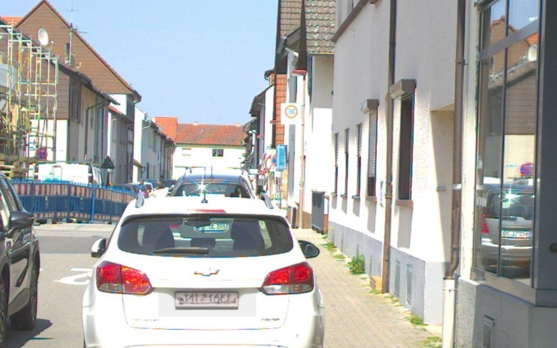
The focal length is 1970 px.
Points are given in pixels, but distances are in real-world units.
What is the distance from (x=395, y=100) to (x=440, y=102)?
21.3 feet

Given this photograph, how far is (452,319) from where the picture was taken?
22.4 meters

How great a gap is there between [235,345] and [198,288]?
480mm

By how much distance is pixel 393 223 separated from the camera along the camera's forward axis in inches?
1169

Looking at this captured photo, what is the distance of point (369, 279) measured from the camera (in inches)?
1190

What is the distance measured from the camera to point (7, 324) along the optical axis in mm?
17495

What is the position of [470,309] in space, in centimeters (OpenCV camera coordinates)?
(184, 130, 1888)

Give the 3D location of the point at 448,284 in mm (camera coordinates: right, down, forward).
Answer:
(1931, 1250, 22350)

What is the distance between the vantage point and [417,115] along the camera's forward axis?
1023 inches

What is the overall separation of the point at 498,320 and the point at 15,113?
48.2m

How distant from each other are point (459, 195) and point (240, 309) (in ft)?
28.8

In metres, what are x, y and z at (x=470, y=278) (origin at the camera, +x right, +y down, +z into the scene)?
(1.90, 1.02, 19.39)

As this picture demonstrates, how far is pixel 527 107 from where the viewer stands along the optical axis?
1648 centimetres

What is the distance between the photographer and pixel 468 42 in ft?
67.1

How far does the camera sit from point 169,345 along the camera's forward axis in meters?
13.7

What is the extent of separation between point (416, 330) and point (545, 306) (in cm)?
704

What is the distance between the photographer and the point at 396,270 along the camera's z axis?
96.2 feet

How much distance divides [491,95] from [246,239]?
3815 millimetres
